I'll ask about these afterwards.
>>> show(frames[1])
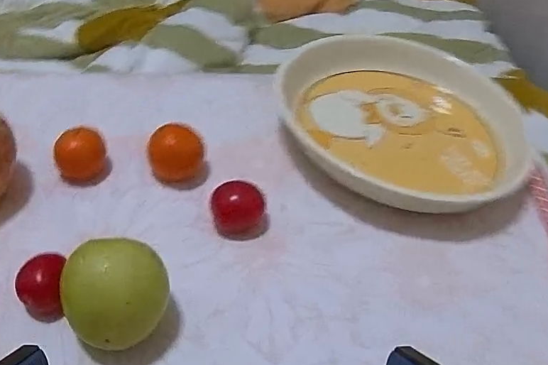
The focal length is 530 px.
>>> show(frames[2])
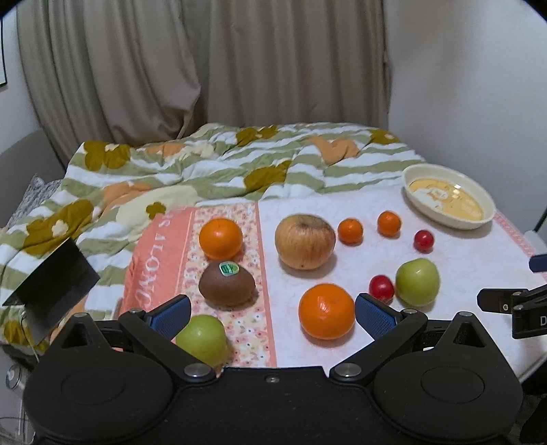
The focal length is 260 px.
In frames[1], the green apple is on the left.
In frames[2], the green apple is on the right.
